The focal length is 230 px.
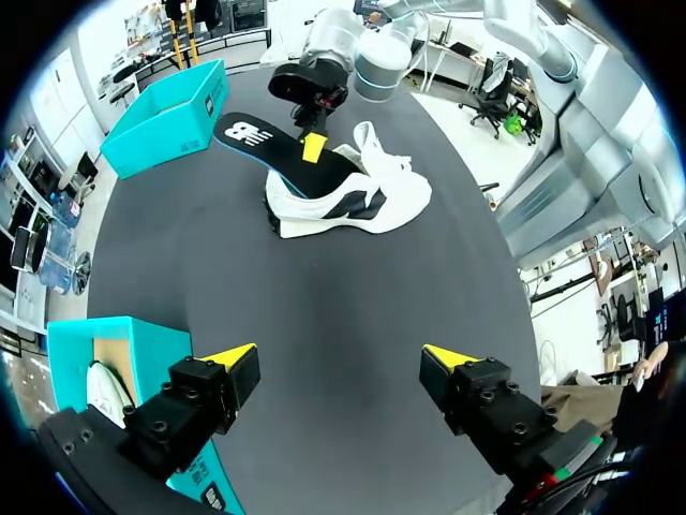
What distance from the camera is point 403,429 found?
0.270m

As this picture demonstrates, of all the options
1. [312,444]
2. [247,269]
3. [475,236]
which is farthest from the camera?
[475,236]

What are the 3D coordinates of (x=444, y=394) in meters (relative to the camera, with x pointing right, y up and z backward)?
(0.040, -0.051, -0.071)

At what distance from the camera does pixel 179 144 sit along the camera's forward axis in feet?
1.234

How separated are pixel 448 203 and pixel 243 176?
433mm

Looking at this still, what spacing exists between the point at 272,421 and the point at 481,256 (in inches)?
18.76

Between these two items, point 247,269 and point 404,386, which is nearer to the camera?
point 404,386

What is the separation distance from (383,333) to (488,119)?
324.2cm

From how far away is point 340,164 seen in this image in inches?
12.68

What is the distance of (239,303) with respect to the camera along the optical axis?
31.4cm

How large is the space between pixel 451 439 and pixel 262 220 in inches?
20.01

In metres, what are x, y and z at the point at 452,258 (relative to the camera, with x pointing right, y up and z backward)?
(0.210, 0.009, -0.390)

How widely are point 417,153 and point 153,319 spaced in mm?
659

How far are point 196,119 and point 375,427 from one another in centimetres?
67.0

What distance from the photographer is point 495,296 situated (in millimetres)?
373

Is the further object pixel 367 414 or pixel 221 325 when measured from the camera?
pixel 221 325

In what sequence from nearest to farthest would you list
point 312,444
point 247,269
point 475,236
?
point 312,444 → point 247,269 → point 475,236

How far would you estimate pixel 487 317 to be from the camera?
355 millimetres

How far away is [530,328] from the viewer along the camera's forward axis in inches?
14.03

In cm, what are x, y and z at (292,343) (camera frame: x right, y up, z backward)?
(-7.0, -11.5, -30.3)

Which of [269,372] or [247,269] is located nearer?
[269,372]

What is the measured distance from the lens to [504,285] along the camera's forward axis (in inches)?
15.16

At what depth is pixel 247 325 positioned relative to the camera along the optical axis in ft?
0.996
